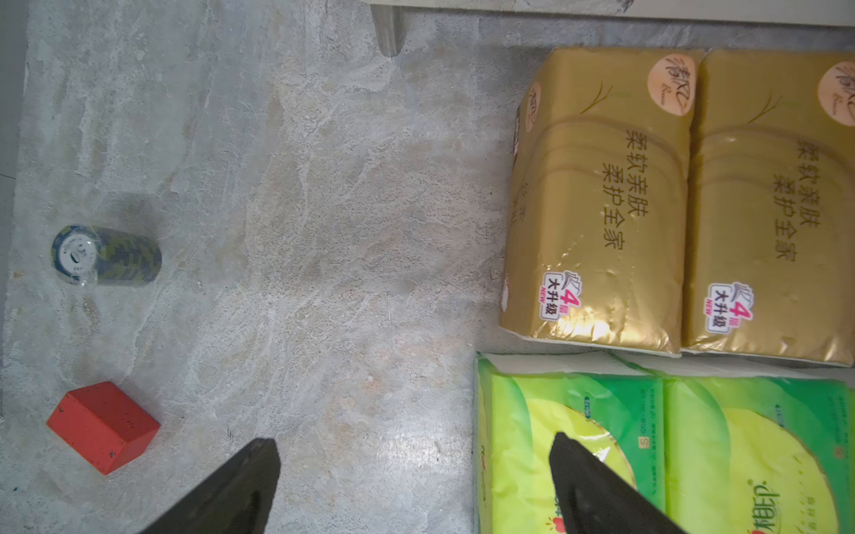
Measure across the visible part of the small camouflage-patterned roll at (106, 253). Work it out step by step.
Actual size ≈ 3.6 cm
Edges: (106, 228), (106, 284)
Size in the image = 284 - 228 = 56 px
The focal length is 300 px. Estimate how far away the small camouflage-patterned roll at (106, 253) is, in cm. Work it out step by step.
Depth = focal length * actual size / size in the image = 300 * 3.6 / 56 = 19.3 cm
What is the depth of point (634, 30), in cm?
23.1
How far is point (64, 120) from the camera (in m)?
0.247
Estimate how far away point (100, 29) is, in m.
0.248
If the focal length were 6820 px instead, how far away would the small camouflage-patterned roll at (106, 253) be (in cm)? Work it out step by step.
Depth = focal length * actual size / size in the image = 6820 * 3.6 / 56 = 438.4 cm
